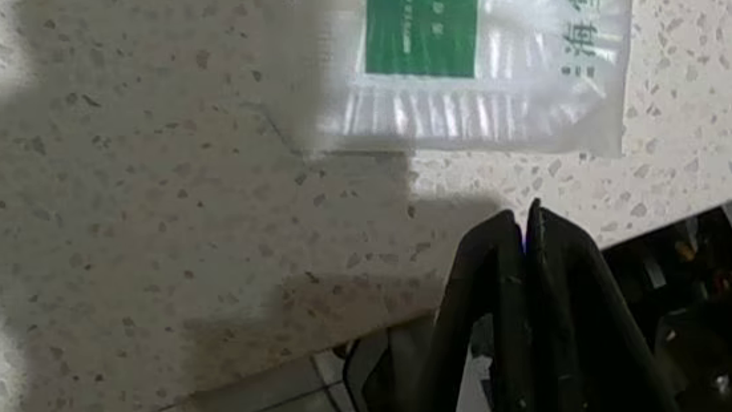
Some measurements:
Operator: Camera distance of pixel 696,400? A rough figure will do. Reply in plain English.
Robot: I'd say 39 cm.
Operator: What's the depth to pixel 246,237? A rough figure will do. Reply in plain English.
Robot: The depth is 24 cm.
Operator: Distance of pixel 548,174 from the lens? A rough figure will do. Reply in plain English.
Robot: I'd estimate 25 cm.
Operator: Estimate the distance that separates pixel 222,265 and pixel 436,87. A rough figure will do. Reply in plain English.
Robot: 8 cm
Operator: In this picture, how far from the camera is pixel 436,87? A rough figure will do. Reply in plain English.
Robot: Depth: 23 cm.
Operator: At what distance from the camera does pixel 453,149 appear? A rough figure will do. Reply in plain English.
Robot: I'd say 24 cm.
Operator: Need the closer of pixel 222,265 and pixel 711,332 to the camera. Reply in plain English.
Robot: That's pixel 222,265.
